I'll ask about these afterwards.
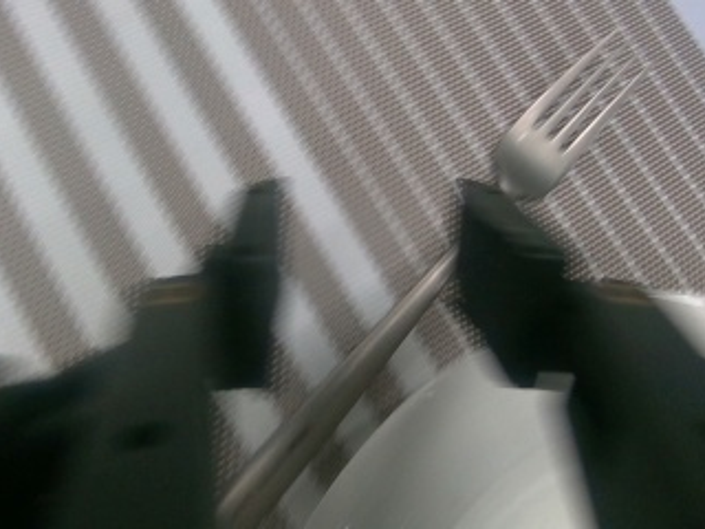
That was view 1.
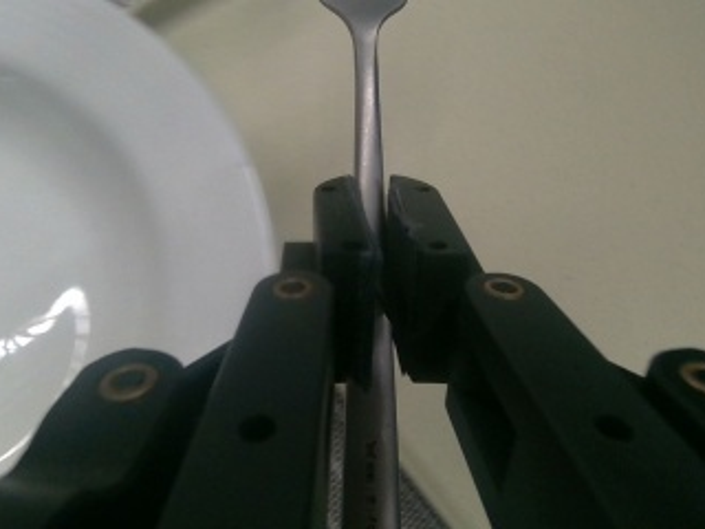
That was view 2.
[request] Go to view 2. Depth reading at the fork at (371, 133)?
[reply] 12.2 cm
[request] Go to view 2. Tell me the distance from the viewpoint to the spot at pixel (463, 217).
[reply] 18.6 cm
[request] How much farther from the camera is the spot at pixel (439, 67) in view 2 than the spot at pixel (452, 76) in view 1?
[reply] 4.4 cm
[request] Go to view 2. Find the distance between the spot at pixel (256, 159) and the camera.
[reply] 17.2 cm
